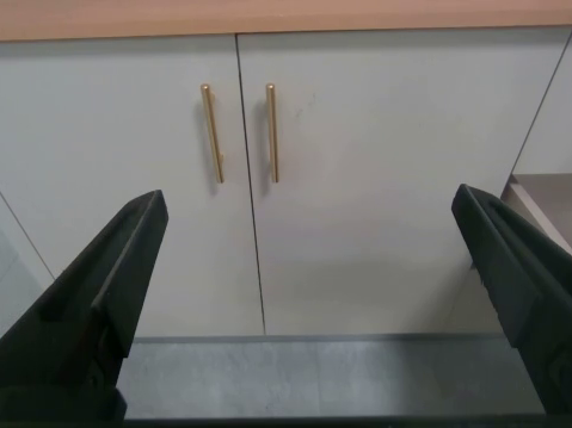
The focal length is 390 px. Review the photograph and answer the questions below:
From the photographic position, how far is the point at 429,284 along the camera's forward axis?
0.758 m

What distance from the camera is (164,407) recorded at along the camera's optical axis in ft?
2.805

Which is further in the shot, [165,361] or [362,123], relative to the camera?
[165,361]

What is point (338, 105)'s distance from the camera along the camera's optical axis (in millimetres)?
509

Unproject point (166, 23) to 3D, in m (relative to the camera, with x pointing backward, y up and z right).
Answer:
(-0.431, 0.212, -0.133)

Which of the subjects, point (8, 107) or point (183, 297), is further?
point (183, 297)

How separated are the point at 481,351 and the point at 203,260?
71.8 centimetres

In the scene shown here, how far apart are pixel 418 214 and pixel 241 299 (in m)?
0.373

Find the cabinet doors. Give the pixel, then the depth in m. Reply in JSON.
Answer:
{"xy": [381, 178], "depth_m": 0.586}

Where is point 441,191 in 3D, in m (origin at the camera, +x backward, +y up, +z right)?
(-0.607, 0.036, 0.241)

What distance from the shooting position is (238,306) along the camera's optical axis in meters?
0.785

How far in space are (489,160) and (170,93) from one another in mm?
457

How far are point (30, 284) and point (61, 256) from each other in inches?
4.49

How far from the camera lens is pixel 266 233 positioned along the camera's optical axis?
25.71 inches

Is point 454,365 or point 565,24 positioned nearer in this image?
point 565,24

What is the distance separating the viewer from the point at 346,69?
47.7 centimetres

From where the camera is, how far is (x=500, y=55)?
47.1 centimetres

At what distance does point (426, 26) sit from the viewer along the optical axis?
43.7 centimetres
